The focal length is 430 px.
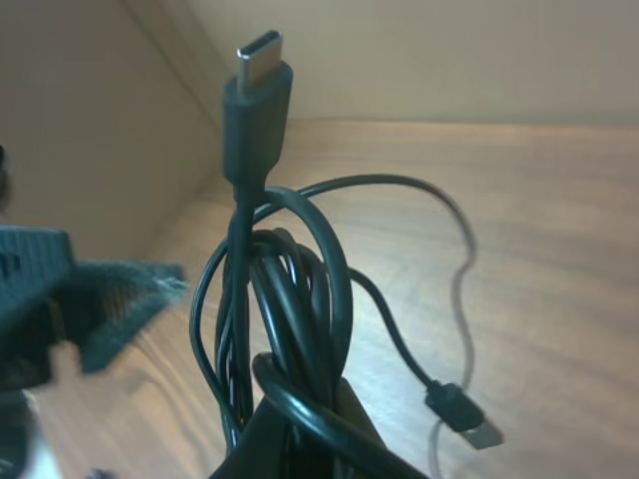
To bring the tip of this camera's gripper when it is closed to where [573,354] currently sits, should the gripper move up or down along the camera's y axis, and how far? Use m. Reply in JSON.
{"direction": "down", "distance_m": 0.075}

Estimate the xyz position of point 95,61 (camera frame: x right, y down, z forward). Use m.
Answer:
(-0.434, -0.343, 0.820)

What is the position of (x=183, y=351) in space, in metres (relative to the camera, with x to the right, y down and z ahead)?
(-0.216, 0.178, 0.679)

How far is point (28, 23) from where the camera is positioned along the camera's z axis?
2.418 ft

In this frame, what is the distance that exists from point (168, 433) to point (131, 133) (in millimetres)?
607

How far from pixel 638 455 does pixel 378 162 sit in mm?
531

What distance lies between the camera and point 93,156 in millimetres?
854

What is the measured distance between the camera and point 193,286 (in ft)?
2.555

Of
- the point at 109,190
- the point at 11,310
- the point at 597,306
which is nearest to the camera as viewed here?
the point at 11,310

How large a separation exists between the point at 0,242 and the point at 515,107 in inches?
26.35

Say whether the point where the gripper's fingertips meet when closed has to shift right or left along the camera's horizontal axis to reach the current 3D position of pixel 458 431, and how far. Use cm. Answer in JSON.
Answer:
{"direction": "right", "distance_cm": 13.5}

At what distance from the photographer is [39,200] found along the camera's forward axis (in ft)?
2.645

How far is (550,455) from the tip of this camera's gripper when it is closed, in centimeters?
37.1

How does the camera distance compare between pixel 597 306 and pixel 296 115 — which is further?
pixel 296 115

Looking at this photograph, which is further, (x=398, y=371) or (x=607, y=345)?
(x=398, y=371)

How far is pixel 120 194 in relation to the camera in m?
0.908

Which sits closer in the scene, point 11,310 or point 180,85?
point 11,310

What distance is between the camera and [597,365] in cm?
39.6

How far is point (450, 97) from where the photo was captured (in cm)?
69.8

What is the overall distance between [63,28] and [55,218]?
354mm

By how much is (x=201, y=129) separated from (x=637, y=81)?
0.817 meters

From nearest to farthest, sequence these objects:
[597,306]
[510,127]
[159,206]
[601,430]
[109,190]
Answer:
[601,430], [597,306], [510,127], [109,190], [159,206]

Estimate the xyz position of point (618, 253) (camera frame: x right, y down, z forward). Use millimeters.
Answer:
(313, 15, 453)

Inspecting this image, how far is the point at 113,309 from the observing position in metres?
0.230

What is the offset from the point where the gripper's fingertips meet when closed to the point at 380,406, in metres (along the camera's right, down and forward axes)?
(0.067, 0.147, 0.374)

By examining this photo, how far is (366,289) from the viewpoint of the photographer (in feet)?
1.911

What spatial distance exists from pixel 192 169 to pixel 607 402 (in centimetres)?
89.2
